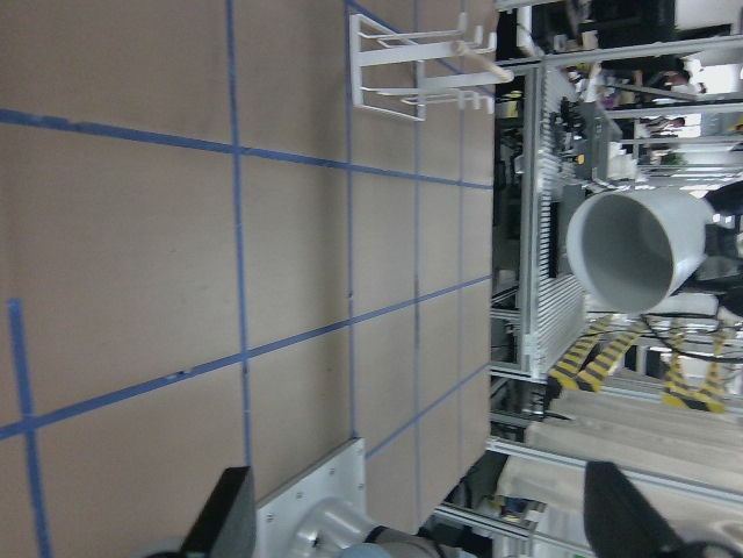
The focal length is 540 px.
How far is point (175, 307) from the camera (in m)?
0.550
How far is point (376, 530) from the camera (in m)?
0.748
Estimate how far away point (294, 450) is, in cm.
74.3
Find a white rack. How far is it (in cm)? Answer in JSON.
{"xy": [426, 93], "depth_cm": 100.2}
